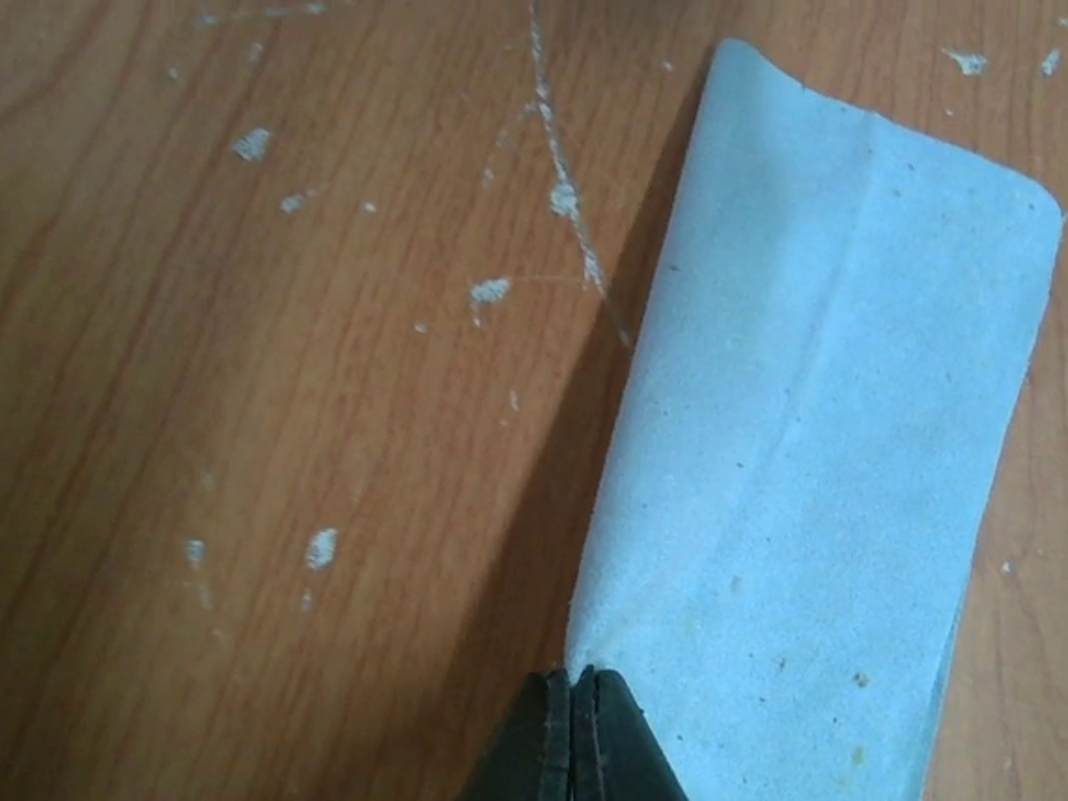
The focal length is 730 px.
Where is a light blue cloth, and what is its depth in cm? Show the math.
Pixel: (854, 281)
Endpoints: (615, 434), (978, 524)
Size in the image = √((978 − 615)² + (524 − 434)²) = 374 px
Real size ≈ 6.3 cm
Depth = focal length × real size / size in the image = 730 × 6.3 / 374 = 12.3 cm
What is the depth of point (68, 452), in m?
0.108
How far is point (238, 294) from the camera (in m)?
0.115
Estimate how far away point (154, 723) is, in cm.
10.2
